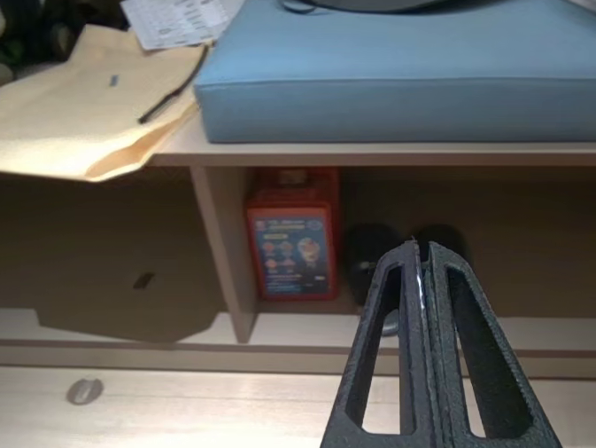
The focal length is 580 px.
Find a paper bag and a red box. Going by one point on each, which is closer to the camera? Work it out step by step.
Paper bag: pixel (52, 127), depth ≈ 75.7 cm
Red box: pixel (292, 200), depth ≈ 91.7 cm
Depths: 75.7 < 91.7
Closer: paper bag
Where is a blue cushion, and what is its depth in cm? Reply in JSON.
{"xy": [500, 66], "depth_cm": 67.6}
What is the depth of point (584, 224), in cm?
114.4
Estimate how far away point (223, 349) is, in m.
0.96
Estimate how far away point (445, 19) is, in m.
0.77
